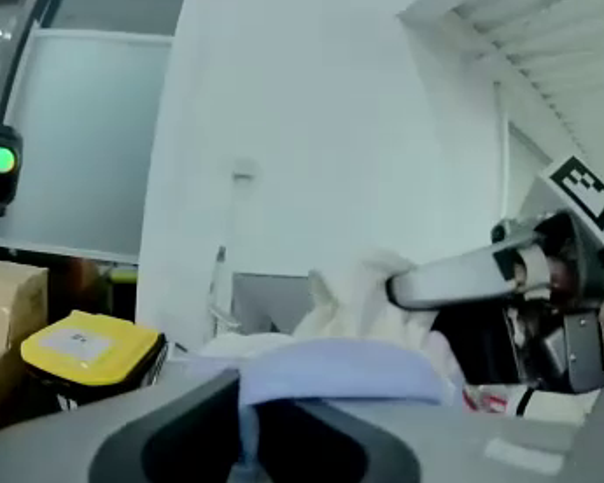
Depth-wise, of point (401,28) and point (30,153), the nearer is point (30,153).
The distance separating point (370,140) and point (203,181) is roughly 81 cm.
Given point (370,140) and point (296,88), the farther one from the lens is point (370,140).
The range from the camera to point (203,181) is 96 cm.
